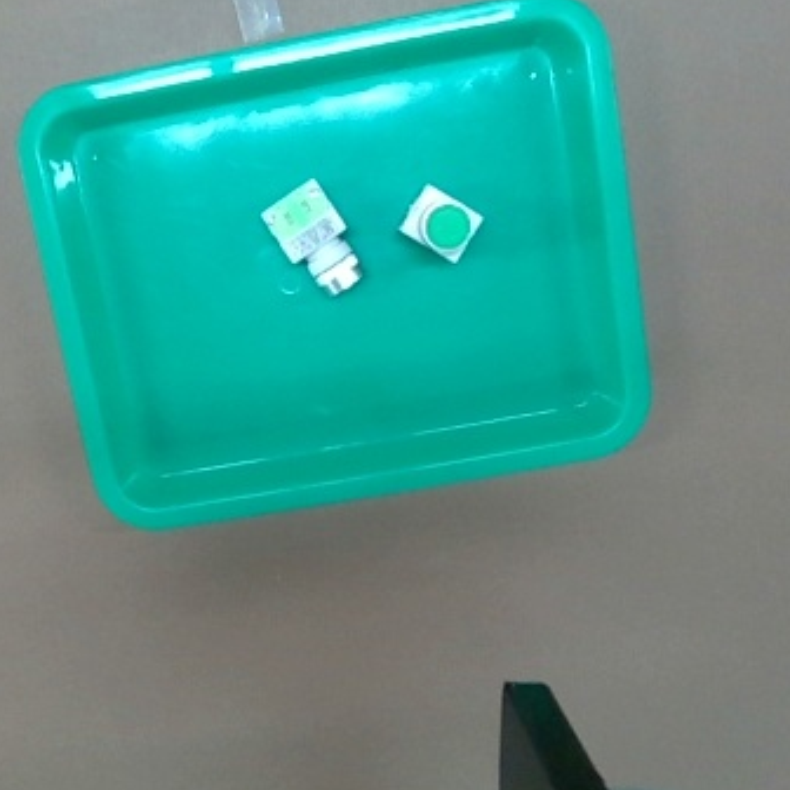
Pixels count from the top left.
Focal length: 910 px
(1) Please work out how wide the green tray is. In cm, please. Answer in JSON.
Solution: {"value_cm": 32.6}
(2) How far is the green tray at (243,393) located from the green button at (445,229)? In cm, please. Answer in JSON.
Solution: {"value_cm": 15.7}
